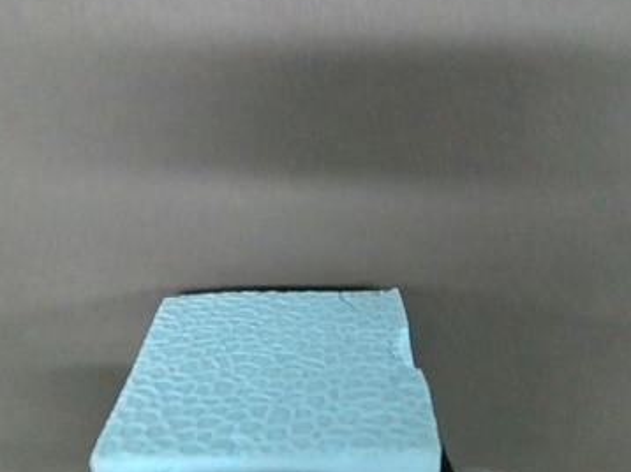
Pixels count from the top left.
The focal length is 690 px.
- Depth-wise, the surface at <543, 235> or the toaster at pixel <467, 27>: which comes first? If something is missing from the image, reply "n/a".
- n/a
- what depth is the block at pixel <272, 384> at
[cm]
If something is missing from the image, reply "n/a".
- Roughly 12.9 cm.
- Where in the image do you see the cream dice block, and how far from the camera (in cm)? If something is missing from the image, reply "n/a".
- n/a
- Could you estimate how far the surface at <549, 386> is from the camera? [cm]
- 17.1 cm or so.
